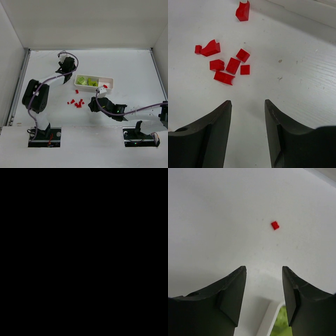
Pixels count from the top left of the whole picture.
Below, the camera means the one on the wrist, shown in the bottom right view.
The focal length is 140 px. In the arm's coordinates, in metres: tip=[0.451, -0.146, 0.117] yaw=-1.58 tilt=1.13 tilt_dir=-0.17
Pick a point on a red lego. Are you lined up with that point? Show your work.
Red lego: pixel (275, 225)
Where the gripper would land if lowered straight down: (249, 274)
Offset right in the image ≈ 0.048 m
Offset up in the image ≈ 0.097 m
Image right, in the arm's axes = (cos(yaw), sin(yaw)) = (cos(-1.58), sin(-1.58)) = (-0.009, -1.000)
Image up, in the arm's axes = (-sin(yaw), cos(yaw)) = (1.000, -0.009)
Move = offset right × image right + offset up × image up = 0.048 × (-0.009, -1.000) + 0.097 × (1.000, -0.009) = (0.097, -0.049) m
Goal = tip + move = (0.451, -0.146) + (0.097, -0.049) = (0.548, -0.195) m
Distance to move = √(0.097² + (-0.049)²) = 0.109 m
Lined up (within 0.02 m)? 0.109 ≥ 0.02, so no
